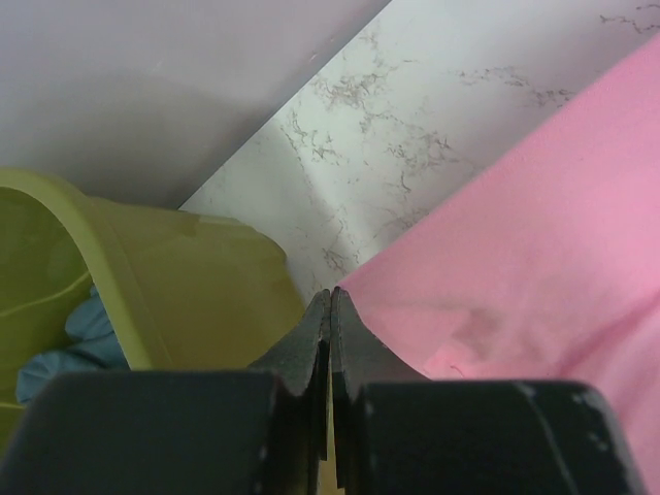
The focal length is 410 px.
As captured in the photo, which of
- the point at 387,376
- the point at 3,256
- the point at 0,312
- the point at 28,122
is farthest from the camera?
the point at 0,312

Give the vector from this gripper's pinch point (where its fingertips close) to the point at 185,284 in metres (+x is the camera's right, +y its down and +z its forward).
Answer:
(-0.068, -0.002, 0.037)

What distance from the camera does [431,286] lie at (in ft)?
0.773

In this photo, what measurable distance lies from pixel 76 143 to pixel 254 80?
4.58 inches

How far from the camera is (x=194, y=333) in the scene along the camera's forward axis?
17.1cm

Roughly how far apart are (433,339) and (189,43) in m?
0.218

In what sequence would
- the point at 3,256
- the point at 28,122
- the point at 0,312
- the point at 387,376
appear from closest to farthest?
the point at 387,376, the point at 28,122, the point at 3,256, the point at 0,312

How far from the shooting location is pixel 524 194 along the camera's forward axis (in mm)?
225

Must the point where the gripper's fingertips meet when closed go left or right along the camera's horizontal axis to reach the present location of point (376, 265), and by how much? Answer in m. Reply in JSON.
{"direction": "right", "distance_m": 0.024}

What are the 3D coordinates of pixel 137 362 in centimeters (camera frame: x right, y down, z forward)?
(-6.9, 3.9, 13.9)

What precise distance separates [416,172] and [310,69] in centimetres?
10.9

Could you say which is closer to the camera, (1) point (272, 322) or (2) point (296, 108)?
(1) point (272, 322)

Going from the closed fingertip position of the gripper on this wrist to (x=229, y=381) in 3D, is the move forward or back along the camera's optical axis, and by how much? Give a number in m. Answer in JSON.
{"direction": "back", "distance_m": 0.116}

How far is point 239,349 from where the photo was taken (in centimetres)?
19.2

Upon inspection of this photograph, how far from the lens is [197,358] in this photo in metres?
0.164

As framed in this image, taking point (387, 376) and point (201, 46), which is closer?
point (387, 376)

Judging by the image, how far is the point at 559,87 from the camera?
0.228 meters

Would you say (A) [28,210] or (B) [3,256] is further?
(B) [3,256]

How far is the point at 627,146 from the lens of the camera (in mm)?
207

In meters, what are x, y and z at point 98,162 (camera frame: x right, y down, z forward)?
(-0.154, -0.056, 0.260)

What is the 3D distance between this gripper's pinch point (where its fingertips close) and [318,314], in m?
0.033

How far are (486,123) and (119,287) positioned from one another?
217mm

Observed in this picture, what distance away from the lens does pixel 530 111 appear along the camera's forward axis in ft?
0.770

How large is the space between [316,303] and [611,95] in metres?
0.194

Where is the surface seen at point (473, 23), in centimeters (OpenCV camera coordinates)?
(8.4, -13.8, 24.5)

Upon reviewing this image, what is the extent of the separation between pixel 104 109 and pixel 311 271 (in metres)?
0.165

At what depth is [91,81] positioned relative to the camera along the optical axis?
20.4cm
